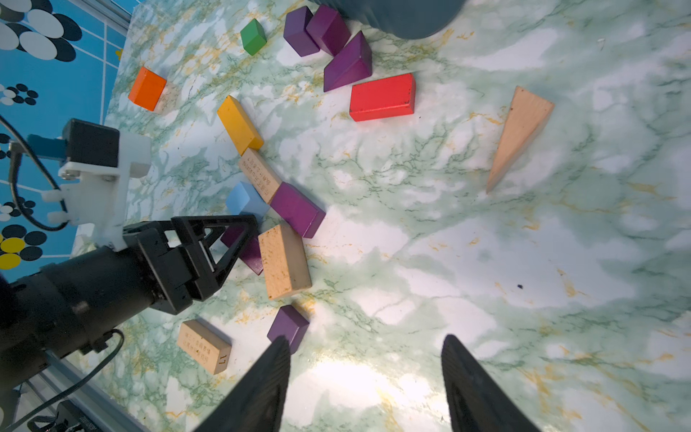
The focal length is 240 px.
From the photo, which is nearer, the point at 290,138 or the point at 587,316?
the point at 587,316

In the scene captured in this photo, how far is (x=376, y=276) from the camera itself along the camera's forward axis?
0.208 meters

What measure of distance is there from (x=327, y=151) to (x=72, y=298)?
214 mm

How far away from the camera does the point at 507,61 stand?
0.194 m

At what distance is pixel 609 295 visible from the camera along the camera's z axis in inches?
5.78

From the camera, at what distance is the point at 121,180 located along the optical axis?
189 millimetres

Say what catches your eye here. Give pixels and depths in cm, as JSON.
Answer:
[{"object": "red block", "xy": [382, 98], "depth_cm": 21.9}, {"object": "purple brick", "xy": [249, 249], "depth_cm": 26.2}, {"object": "plain tan block", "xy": [285, 261], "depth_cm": 21.6}, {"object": "tan wedge", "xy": [519, 130], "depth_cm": 15.5}, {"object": "purple cube", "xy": [288, 324], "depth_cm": 22.0}]

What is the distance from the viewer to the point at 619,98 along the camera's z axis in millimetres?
161

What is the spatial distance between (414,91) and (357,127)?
0.061 metres

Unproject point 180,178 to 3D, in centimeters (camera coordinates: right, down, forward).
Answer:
(-26.2, -4.5, 35.2)

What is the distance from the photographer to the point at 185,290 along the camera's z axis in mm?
196

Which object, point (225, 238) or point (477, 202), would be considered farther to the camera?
point (225, 238)

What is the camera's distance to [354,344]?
0.676ft

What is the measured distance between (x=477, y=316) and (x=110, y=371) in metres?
0.496

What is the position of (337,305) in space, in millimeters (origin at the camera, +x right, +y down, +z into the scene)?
(-19, 79, 219)

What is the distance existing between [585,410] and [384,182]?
0.190 m

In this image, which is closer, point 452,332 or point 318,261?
point 452,332

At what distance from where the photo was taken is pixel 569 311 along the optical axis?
0.153 meters
